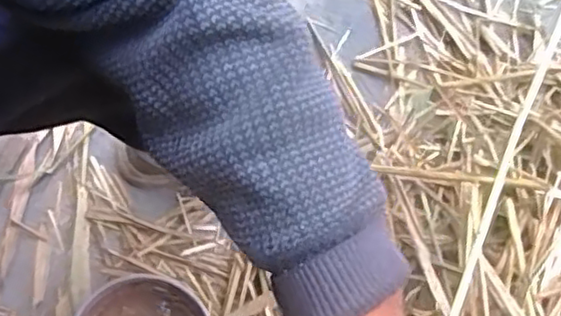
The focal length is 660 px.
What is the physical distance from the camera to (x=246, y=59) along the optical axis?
1.005 ft

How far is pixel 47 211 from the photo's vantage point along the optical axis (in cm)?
82.6

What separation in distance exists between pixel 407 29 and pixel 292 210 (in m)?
0.693

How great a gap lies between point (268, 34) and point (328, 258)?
10.5cm

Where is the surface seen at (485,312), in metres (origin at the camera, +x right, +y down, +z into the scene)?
(0.191, 0.146, 0.618)

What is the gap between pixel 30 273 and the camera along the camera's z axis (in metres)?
0.792

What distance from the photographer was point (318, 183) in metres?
0.300

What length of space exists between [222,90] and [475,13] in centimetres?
72.3

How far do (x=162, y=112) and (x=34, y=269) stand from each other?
1.821ft

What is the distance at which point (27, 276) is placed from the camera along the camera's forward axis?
2.590 ft

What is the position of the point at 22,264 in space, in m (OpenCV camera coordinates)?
(-0.321, 0.133, 0.794)

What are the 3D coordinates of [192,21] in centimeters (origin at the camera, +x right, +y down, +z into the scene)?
(-3.9, -5.9, 29.3)

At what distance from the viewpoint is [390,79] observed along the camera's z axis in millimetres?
913

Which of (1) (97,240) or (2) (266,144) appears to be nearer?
(2) (266,144)

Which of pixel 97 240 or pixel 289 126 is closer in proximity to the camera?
pixel 289 126

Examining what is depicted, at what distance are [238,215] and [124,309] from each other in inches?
19.78

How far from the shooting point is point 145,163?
809 mm

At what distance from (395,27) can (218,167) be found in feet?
2.261

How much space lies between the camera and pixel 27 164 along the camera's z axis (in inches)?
32.98

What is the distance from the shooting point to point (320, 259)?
0.293 meters
